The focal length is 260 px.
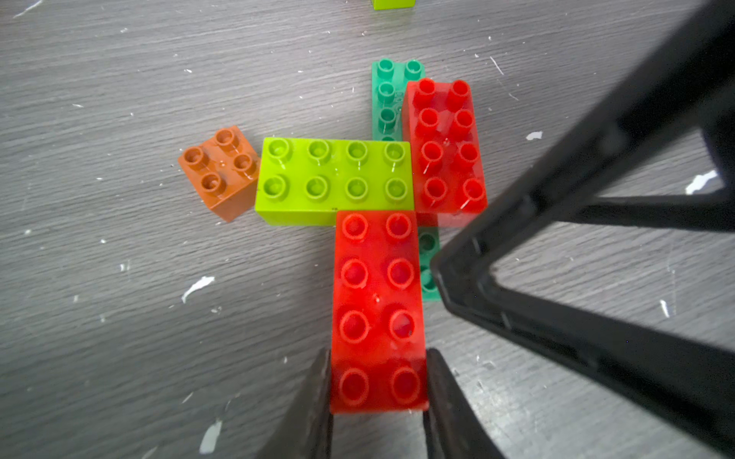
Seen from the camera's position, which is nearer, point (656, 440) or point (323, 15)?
point (656, 440)

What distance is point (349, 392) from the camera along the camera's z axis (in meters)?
0.076

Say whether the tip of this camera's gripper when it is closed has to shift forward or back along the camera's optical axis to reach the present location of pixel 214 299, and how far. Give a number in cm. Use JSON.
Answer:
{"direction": "forward", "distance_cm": 2.7}

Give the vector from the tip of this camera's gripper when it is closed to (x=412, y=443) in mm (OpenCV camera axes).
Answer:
(17, 41, 17)

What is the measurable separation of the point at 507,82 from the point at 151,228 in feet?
0.764

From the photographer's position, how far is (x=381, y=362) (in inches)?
3.14

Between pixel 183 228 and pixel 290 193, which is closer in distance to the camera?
pixel 290 193

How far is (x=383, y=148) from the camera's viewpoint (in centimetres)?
10.6

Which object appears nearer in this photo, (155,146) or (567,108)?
(155,146)

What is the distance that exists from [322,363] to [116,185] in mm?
140

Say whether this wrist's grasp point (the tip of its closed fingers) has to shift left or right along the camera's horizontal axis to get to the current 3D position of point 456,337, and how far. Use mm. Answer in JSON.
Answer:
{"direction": "right", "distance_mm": 41}

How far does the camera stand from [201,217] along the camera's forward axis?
13.3cm

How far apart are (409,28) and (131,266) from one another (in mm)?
217

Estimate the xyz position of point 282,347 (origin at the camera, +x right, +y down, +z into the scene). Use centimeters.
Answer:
(-4.3, 5.5, 11.9)

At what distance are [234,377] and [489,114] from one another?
199 mm

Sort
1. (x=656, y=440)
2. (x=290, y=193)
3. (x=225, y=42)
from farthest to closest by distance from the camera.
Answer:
1. (x=225, y=42)
2. (x=656, y=440)
3. (x=290, y=193)

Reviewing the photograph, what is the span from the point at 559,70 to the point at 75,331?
1.038 ft

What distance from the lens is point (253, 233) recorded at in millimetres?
133

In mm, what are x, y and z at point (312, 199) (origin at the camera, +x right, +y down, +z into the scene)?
(-24, -7, 99)

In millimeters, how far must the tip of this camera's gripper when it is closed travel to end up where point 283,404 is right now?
50

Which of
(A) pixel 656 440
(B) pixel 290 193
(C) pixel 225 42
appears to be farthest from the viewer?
(C) pixel 225 42

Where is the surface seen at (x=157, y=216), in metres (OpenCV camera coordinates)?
(-0.111, -0.002, 0.131)

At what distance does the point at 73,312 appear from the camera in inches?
4.51

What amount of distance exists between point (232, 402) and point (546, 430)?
143 millimetres

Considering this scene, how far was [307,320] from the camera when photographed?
123 mm

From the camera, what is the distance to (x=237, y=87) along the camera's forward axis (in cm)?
15.8

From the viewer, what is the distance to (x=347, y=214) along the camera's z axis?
97 millimetres
